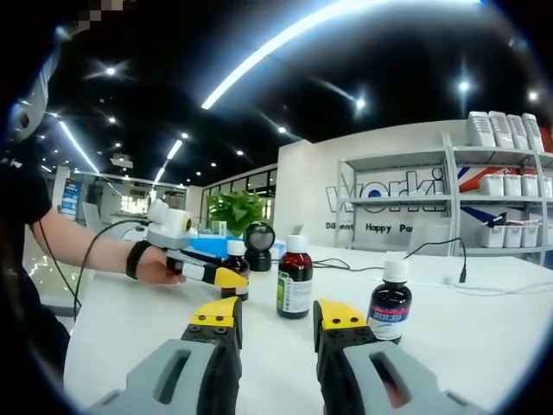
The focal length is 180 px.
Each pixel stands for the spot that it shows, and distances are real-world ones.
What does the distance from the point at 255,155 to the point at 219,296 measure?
4.502 meters

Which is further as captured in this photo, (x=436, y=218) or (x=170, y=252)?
(x=436, y=218)

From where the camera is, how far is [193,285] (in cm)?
31.2

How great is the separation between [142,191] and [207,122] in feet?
13.332

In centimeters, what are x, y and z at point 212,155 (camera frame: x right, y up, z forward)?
(-190.9, 158.2, 451.4)

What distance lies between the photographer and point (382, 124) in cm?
247.7

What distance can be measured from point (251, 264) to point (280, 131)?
11.056 ft

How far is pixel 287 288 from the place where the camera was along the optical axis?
223 mm

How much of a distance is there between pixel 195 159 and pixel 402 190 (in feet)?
16.782

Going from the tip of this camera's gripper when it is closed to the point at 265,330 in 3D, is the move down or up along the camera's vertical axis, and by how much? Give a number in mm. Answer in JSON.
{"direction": "down", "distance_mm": 87}

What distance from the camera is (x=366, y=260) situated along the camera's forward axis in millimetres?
675

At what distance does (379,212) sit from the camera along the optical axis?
241.6cm

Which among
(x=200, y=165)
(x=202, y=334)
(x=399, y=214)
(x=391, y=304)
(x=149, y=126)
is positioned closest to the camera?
(x=202, y=334)

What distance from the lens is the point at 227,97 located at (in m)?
2.377

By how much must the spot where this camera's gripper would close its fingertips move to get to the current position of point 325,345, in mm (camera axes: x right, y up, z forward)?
(7, -2, -64)

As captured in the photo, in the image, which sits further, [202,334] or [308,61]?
[308,61]

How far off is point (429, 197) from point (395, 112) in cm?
151.4

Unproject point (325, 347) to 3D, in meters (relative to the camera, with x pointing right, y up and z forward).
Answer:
(0.018, -0.058, 0.063)

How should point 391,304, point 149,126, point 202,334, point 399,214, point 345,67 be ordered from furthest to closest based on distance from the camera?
point 149,126, point 399,214, point 345,67, point 391,304, point 202,334

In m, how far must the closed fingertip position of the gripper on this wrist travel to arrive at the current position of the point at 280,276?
0.112

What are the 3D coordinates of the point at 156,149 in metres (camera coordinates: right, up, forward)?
(-3.457, 1.762, 3.887)

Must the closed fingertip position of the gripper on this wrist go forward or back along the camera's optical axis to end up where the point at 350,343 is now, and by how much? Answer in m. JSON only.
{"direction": "back", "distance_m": 0.067}

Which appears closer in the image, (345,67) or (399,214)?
(345,67)

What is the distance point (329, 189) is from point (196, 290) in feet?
9.782

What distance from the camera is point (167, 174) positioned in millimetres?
5558

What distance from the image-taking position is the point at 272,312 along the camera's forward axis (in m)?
0.241

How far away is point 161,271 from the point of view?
0.249 m
